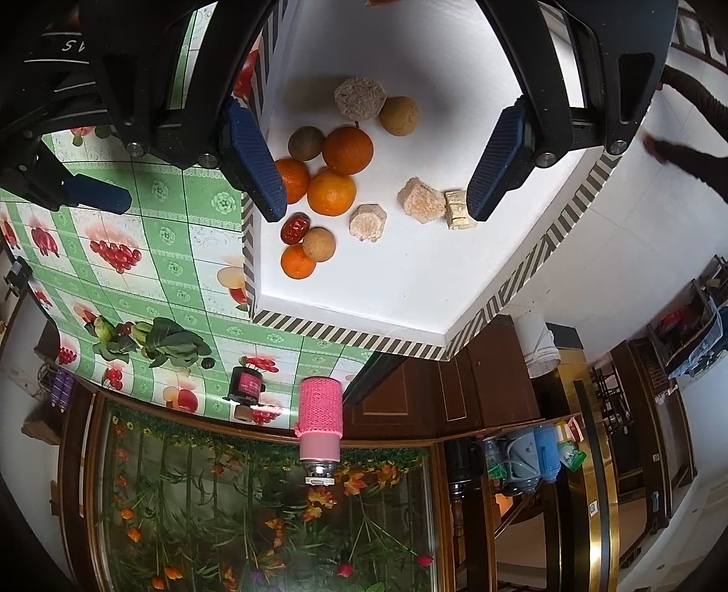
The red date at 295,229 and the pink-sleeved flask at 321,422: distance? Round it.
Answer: 33 cm
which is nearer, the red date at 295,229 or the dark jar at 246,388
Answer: The red date
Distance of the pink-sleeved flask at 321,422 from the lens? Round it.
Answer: 41 cm
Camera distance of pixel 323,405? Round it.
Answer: 43 cm
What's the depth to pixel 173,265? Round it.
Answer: 25 cm
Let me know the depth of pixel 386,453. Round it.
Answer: 119 cm
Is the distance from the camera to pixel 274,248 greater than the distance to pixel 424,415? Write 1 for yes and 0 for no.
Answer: 0
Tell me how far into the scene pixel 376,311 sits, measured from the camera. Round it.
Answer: 30 cm
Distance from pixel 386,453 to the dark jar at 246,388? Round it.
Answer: 102 cm
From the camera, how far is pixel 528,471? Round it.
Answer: 105 cm
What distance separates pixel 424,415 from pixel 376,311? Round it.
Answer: 121 cm
